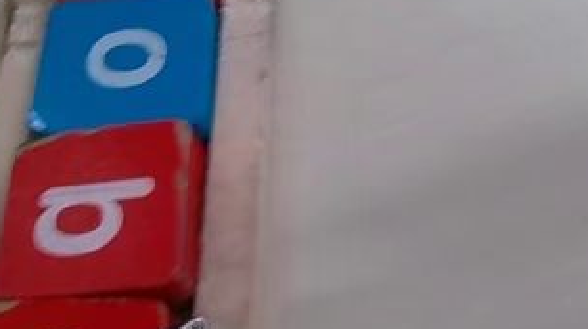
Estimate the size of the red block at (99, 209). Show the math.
Actual size ≈ 3.0 cm
Endpoints: (6, 208), (199, 212)
Size in pixels = √((199 − 6)² + (212 − 208)²) = 193 px
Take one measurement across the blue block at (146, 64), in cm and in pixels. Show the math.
Actual size ≈ 3.1 cm
Endpoints: (41, 61), (215, 67)
Size in pixels = √((215 − 41)² + (67 − 61)²) = 174 px
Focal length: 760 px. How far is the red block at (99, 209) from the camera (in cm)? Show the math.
Depth = focal length × actual size / size in pixels = 760 × 3.0 / 193 = 11.8 cm
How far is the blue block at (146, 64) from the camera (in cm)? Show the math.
Depth = focal length × actual size / size in pixels = 760 × 3.1 / 174 = 13.5 cm
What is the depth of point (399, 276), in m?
0.128
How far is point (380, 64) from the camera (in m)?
0.147
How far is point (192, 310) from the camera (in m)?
0.119
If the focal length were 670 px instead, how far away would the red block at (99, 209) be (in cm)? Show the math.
Depth = focal length × actual size / size in pixels = 670 × 3.0 / 193 = 10.4 cm
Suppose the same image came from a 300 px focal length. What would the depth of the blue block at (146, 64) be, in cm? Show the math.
Depth = focal length × actual size / size in pixels = 300 × 3.1 / 174 = 5.3 cm
